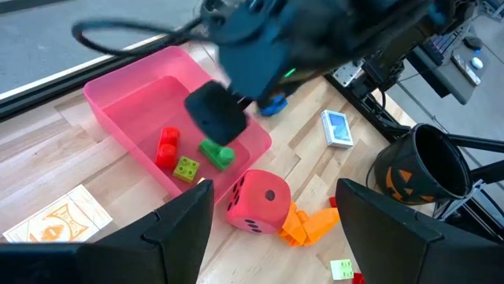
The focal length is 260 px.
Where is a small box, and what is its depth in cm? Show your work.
Position in the image: (336, 129)
Edges: (333, 111), (341, 147)
Apparent size = sqrt((341 - 333)^2 + (147 - 111)^2) = 37 px
Physical size ≈ 9.5 cm
Depth = focal length * physical size / apparent size = 260 * 9.5 / 37 = 66.8 cm
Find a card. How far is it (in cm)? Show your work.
Position in the image: (342, 270)
Edges: (332, 270), (352, 268)
Apparent size = sqrt((352 - 332)^2 + (270 - 268)^2) = 20 px
Physical size ≈ 3.7 cm
Depth = focal length * physical size / apparent size = 260 * 3.7 / 20 = 48.1 cm
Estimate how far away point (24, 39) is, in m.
1.260
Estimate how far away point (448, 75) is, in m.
0.970
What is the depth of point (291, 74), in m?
0.176
